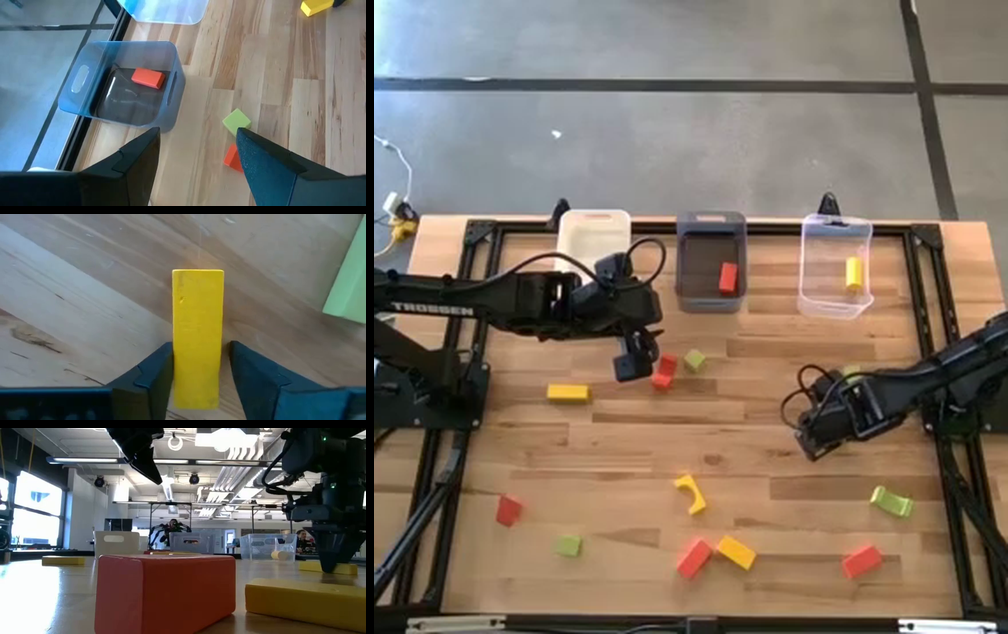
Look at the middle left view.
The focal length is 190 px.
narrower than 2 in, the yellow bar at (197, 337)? yes
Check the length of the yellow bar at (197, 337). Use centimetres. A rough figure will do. roughly 7 cm
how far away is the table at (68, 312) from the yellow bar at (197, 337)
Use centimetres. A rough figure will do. roughly 8 cm
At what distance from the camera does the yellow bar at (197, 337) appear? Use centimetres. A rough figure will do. roughly 9 cm
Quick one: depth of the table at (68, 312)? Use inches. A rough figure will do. roughly 4 in
